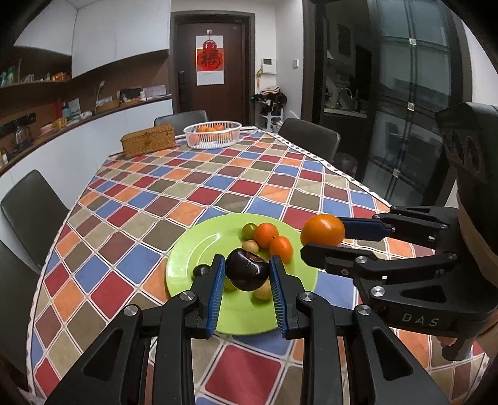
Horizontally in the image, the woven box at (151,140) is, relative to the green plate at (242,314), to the left.
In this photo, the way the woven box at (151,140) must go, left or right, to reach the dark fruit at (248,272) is right.
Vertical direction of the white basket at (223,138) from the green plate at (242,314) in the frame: up
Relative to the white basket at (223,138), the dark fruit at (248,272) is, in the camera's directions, 10.0 cm to the right, 35.1 cm down and 66.6 cm back.
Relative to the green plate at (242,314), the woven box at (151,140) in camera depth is farther.
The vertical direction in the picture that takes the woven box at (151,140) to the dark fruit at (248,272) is down.
